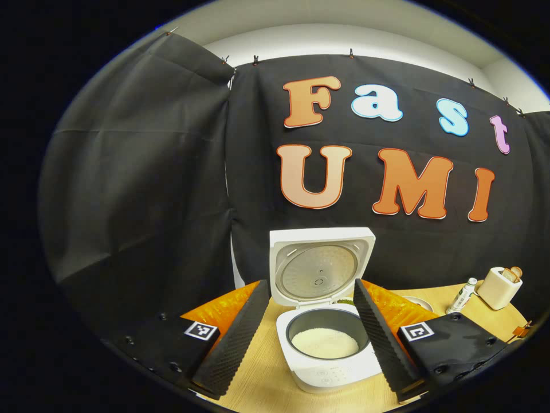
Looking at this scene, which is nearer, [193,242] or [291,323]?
[291,323]

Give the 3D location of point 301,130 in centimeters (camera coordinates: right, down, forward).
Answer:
(10.7, -38.9, 75.5)

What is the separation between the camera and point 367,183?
671 millimetres

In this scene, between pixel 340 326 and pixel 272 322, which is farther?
pixel 272 322

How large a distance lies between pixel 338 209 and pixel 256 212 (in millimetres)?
413

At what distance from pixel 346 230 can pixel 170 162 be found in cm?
66.6

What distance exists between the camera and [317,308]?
1.285ft

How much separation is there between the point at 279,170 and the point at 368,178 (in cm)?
40.1

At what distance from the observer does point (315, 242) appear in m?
0.338

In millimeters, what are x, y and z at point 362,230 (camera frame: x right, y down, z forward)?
(190, 60, 362)

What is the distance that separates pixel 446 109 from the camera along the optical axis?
44.2cm

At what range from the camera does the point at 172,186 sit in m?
0.638

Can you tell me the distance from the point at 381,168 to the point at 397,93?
44.8 centimetres

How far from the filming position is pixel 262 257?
3.237 ft

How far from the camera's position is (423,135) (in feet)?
1.746

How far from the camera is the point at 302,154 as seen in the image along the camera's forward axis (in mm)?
769

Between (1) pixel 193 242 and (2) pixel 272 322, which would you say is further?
(1) pixel 193 242
